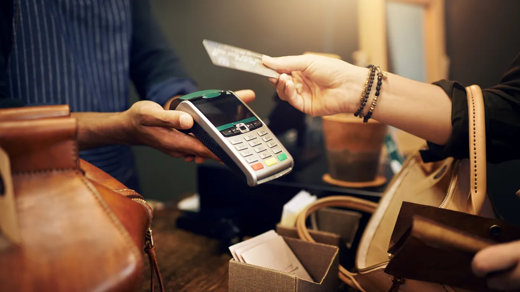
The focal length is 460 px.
**From the image, estimate how long the beaded bracelet seen at (377, 92) really is. [mm]**
64

**What's the range from the camera to the card payment terminal seen at (235, 135) (mm)?**
484

**What's your best estimate of how long the credit card seen at (237, 59) is (mm)?**
94

